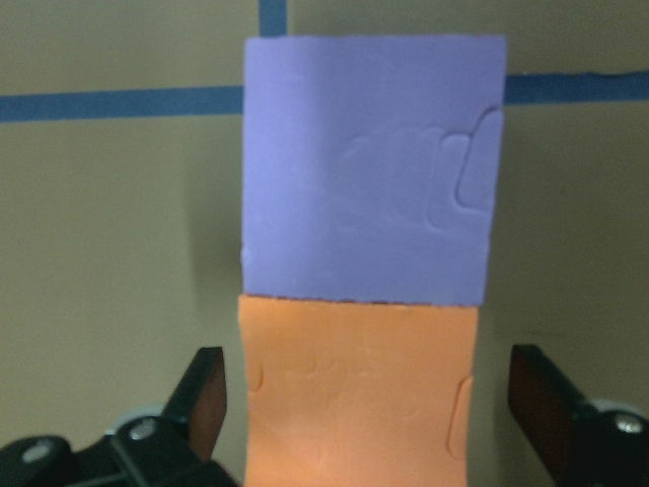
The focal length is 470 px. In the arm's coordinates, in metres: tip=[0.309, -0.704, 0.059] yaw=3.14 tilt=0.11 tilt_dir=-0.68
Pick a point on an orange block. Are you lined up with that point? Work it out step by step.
Orange block: at (359, 388)
Where the gripper would land: (366, 357)
Error right in the picture ≈ 0.000 m
Error up in the picture ≈ 0.009 m (measured parallel to the ground, though from here the point appears below the landing spot)
Picture right, in the arm's axes = (cos(yaw), sin(yaw)) = (cos(3.14), sin(3.14)) = (-1.000, 0.002)
Picture up, in the arm's axes = (-sin(yaw), cos(yaw)) = (-0.002, -1.000)
Move = error right · picture right + error up · picture up = 0.000 · (-1.000, 0.002) + 0.009 · (-0.002, -1.000) = (0.000, -0.009) m
Goal = tip + move = (0.309, -0.704) + (0.000, -0.009) = (0.309, -0.713) m
Length of the move = √(0.000² + (-0.009)²) = 0.009 m
Lined up (within 0.02 m)? 0.009 < 0.02, so yes
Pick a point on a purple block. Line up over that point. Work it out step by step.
Purple block: at (372, 132)
Where the gripper would land: (366, 357)
Error right in the picture ≈ 0.004 m
Error up in the picture ≈ 0.070 m
Picture right, in the arm's axes = (cos(yaw), sin(yaw)) = (cos(3.14), sin(3.14)) = (-1.000, 0.002)
Picture up, in the arm's axes = (-sin(yaw), cos(yaw)) = (-0.002, -1.000)
Move = error right · picture right + error up · picture up = 0.004 · (-1.000, 0.002) + 0.070 · (-0.002, -1.000) = (-0.004, -0.070) m
Goal = tip + move = (0.309, -0.704) + (-0.004, -0.070) = (0.305, -0.774) m
Length of the move = √((-0.004)² + (-0.070)²) = 0.070 m
Lined up to begin with (within 0.02 m)? 0.070 ≥ 0.02, so no
